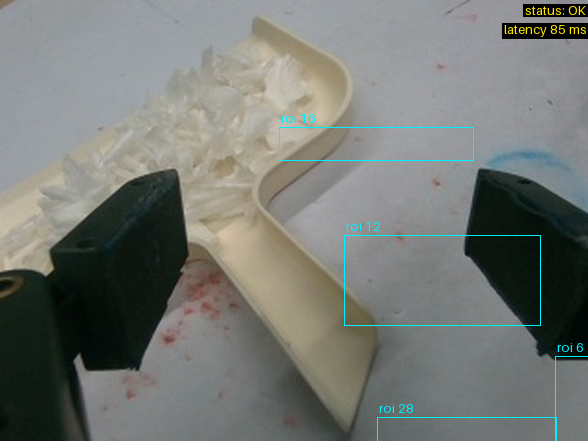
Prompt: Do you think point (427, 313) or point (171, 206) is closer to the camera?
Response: point (171, 206)

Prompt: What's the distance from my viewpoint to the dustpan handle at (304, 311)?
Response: roughly 142 millimeters

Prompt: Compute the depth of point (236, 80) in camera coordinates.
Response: roughly 190 millimeters

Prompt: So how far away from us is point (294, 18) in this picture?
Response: roughly 240 millimeters

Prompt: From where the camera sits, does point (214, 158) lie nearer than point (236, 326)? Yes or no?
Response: no

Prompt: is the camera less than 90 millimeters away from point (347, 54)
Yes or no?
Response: no

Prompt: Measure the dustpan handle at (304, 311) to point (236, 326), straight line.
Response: roughly 25 millimeters

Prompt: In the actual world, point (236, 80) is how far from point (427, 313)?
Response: roughly 134 millimeters

